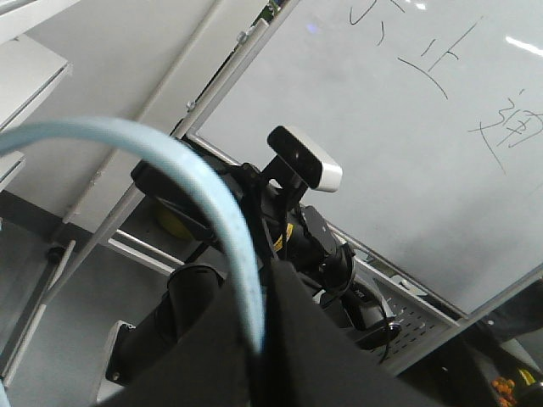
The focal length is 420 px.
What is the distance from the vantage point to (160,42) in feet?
3.92

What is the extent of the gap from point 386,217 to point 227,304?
1.15 meters

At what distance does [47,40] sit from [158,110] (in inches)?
13.58

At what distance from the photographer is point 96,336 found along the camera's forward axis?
138.2 centimetres

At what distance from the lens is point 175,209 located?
32.7cm

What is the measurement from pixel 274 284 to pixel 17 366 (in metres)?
1.28

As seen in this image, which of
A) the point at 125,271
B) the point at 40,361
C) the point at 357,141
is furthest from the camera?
the point at 125,271

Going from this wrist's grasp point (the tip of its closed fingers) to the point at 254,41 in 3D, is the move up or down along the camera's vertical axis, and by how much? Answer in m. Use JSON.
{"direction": "up", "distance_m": 0.333}

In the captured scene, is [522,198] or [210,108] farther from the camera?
[522,198]

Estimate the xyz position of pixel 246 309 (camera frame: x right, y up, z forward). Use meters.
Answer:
(-0.003, -0.026, 0.086)

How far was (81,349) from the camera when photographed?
1317 mm

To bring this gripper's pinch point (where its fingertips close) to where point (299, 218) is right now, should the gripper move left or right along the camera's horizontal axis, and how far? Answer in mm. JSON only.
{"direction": "right", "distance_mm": 38}

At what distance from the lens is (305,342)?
7.7cm

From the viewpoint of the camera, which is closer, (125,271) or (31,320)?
(31,320)

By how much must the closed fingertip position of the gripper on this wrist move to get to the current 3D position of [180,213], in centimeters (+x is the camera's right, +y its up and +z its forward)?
(-6.5, 0.7, 20.9)

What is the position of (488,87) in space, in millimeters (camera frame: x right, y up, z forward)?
(523, 223, 987)

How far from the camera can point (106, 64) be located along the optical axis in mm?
1217

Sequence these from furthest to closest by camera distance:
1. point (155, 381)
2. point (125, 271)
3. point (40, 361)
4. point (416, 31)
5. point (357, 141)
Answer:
point (125, 271) > point (40, 361) > point (357, 141) > point (416, 31) > point (155, 381)

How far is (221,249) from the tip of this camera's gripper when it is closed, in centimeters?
25.4

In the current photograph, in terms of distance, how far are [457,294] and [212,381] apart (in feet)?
4.81

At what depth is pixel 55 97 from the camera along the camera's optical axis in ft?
4.11

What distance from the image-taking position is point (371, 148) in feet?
3.48

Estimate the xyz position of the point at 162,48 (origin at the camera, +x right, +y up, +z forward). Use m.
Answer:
(-0.288, 0.385, 1.205)

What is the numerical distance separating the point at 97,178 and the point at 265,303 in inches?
55.23

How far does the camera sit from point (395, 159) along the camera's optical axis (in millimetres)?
1081

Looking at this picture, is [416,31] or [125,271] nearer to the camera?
[416,31]

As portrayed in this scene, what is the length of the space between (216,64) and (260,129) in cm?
34.0
